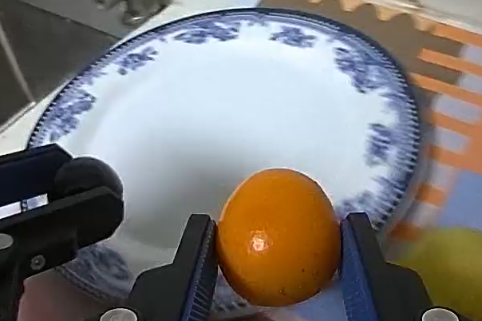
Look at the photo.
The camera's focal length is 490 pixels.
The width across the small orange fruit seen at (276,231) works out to 2.9cm.
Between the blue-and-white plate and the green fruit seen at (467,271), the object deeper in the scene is the blue-and-white plate.
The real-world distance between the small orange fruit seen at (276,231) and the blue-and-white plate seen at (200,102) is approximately 18.4cm.
